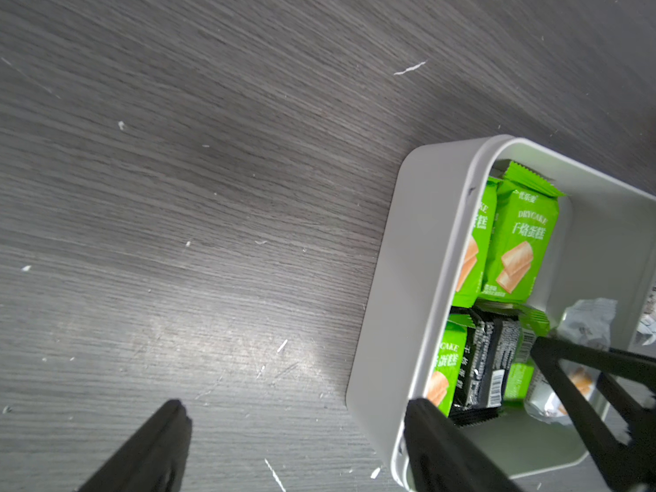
Sorting the image centre and the white packet at pixel 587,319 by x descending, which comes first, the object or the centre?
Answer: The object
Would a person facing the camera see the white packet at pixel 587,319 to the right of the green cookie packet at pixel 452,346?
Answer: No
To tow the storage box at pixel 605,255 toward the nearer side edge of the picture, do you pull it right?
Answer: Yes
